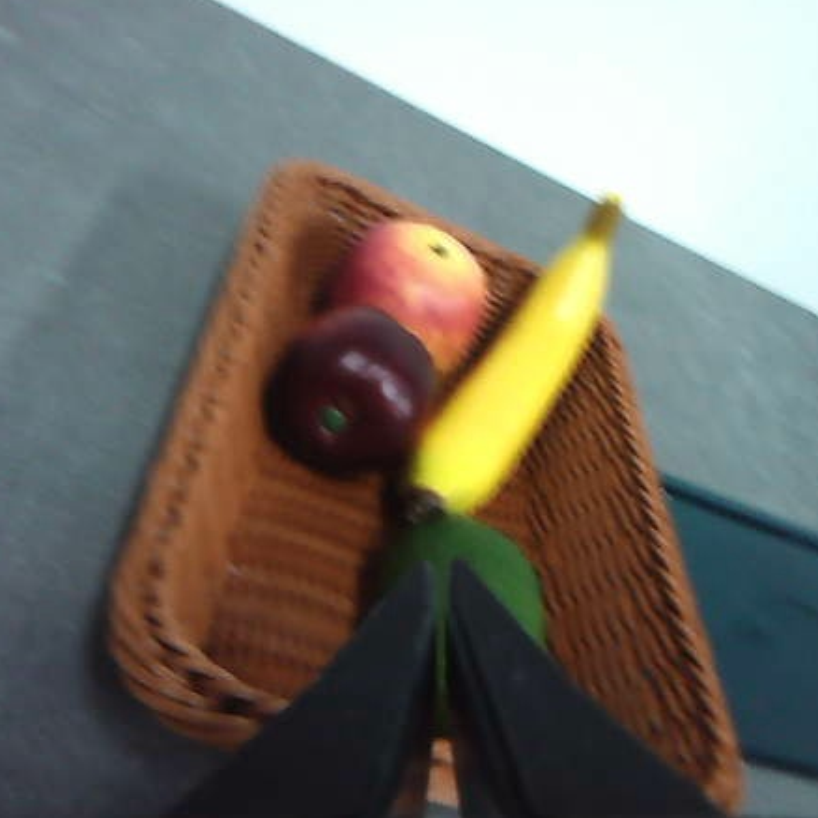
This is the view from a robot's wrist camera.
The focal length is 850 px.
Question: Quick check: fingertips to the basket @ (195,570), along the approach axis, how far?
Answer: 10.5cm

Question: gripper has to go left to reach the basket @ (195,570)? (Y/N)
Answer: Y

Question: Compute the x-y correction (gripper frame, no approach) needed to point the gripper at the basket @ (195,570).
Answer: 7.2cm to the left, 6.5cm down

